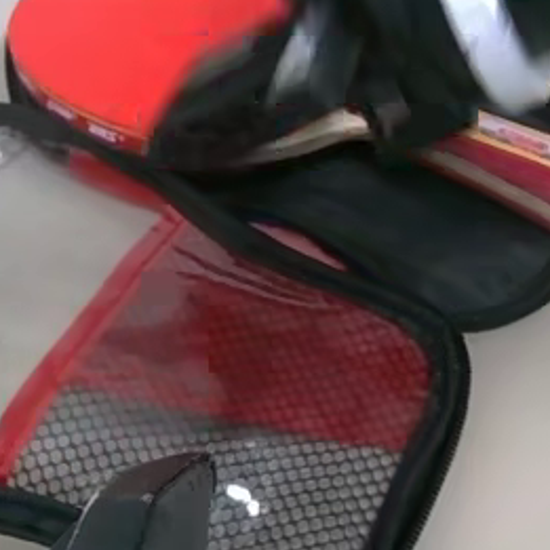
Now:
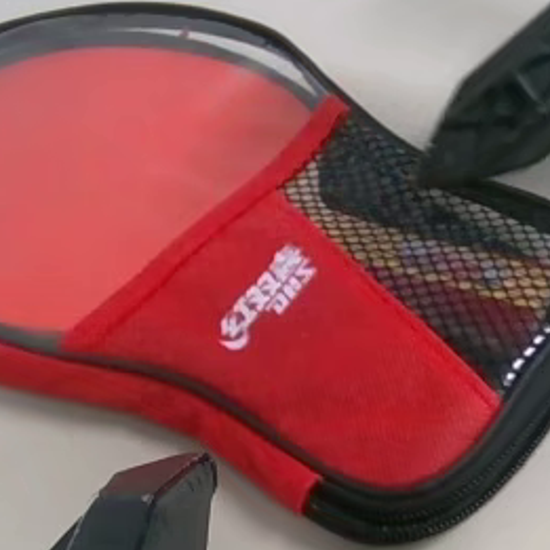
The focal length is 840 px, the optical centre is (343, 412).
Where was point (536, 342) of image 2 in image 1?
moved
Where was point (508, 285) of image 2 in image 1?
moved
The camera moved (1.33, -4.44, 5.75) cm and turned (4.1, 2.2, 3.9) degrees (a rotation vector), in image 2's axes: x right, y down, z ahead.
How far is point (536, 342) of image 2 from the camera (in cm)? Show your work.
Match in image 1: it moved, so can't triangulate
Depth ≈ 22.8 cm
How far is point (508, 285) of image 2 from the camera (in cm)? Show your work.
Match in image 1: it moved, so can't triangulate
Depth ≈ 23.8 cm
